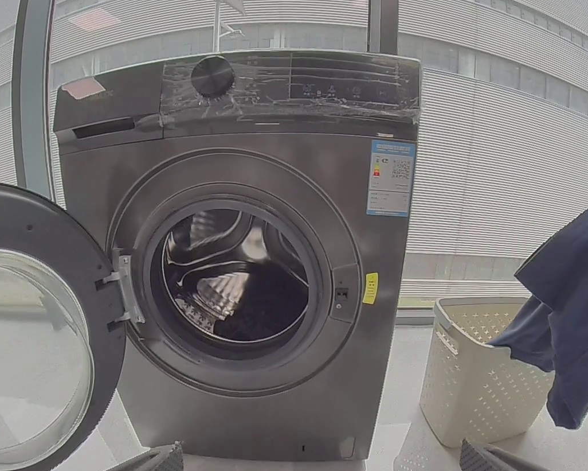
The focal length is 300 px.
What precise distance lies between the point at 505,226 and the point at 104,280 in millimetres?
1511

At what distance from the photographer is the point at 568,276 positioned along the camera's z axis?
0.31 metres

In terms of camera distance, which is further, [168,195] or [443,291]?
[443,291]

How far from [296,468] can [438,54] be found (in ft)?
4.88

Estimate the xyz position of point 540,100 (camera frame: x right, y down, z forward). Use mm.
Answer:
(1106, -690, 1084)

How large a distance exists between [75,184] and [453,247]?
1.35 metres

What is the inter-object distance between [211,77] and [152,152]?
142 millimetres

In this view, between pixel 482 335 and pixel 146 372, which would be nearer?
pixel 146 372

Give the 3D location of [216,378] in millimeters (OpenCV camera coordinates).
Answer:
(-159, 278, 536)

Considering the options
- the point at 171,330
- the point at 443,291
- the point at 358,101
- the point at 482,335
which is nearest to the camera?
the point at 358,101

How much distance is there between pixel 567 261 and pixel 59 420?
0.78 metres

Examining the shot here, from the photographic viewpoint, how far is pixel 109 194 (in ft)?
1.50

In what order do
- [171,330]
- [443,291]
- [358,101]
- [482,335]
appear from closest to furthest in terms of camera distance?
[358,101]
[171,330]
[482,335]
[443,291]

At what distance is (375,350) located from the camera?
1.639 feet

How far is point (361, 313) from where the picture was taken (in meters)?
0.48

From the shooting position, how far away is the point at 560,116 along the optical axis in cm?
109.4

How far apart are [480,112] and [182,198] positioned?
123.8cm

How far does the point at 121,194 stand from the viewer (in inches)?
18.02

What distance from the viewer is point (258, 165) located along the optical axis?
1.445 feet

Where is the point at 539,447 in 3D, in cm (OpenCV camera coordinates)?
(69.7, 56.7, 53.0)

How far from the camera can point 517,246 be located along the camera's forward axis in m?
1.23

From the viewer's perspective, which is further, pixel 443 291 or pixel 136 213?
pixel 443 291

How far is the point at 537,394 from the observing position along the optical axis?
55.2 centimetres
